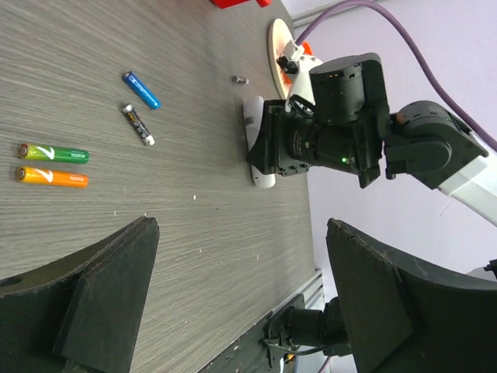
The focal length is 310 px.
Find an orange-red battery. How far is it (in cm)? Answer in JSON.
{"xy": [26, 174], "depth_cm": 18.5}
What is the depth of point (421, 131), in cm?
28.1
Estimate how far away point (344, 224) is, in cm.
13.0
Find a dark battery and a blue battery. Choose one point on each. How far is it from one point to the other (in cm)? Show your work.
Dark battery: at (128, 110), depth ≈ 26.5 cm
Blue battery: at (130, 78), depth ≈ 27.0 cm
Gap across the image ≈ 3.0 cm
Depth gap = 27.0 − 26.5 = 0.5 cm
Total distance = √(gap across the image² + depth gap²) = √(3.0² + 0.5²) = 3.0 cm
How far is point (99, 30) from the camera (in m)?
0.253
